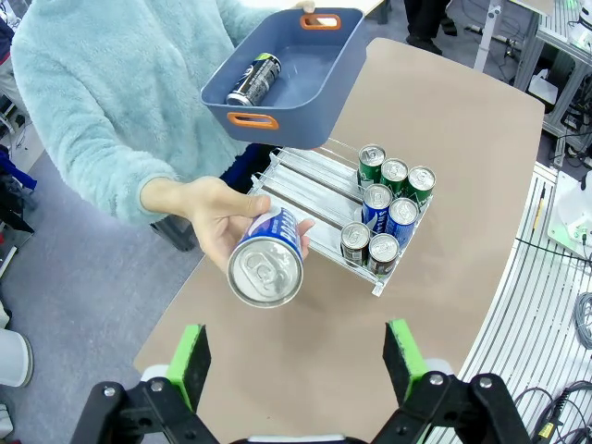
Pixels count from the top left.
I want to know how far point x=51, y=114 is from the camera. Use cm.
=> 43.1
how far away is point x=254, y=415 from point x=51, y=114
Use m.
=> 0.672
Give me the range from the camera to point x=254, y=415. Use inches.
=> 22.8
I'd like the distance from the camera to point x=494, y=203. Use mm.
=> 677
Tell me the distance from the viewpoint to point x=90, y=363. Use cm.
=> 156.3
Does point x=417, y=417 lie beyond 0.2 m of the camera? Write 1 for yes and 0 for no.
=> 0
